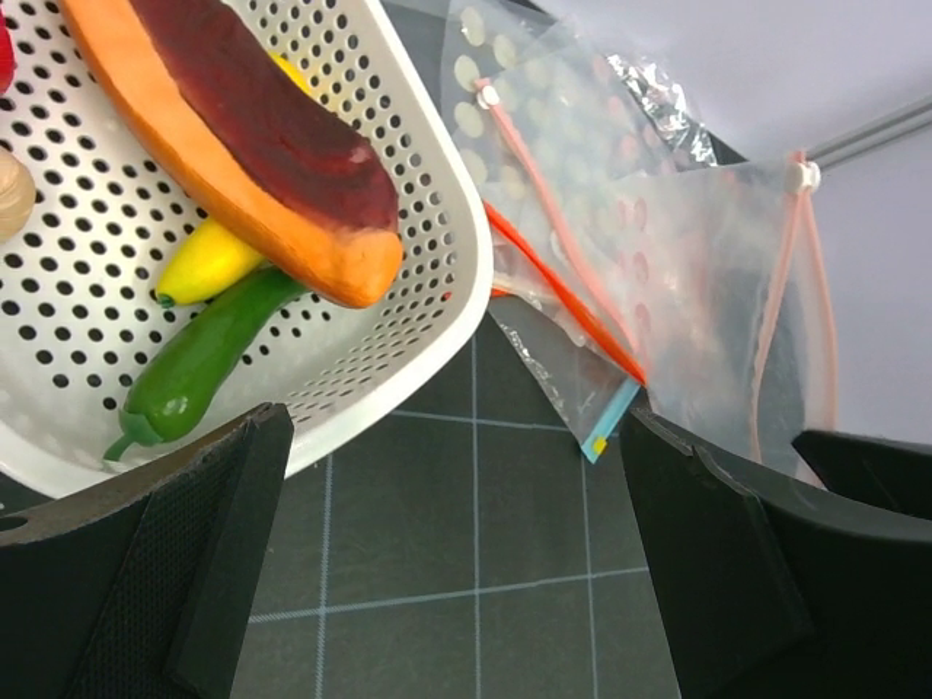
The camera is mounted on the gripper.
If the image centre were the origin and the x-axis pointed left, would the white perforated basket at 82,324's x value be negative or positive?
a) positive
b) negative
a) positive
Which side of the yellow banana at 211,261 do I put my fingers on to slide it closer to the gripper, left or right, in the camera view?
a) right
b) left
b) left
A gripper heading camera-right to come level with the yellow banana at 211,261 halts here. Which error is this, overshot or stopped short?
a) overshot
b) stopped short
a) overshot
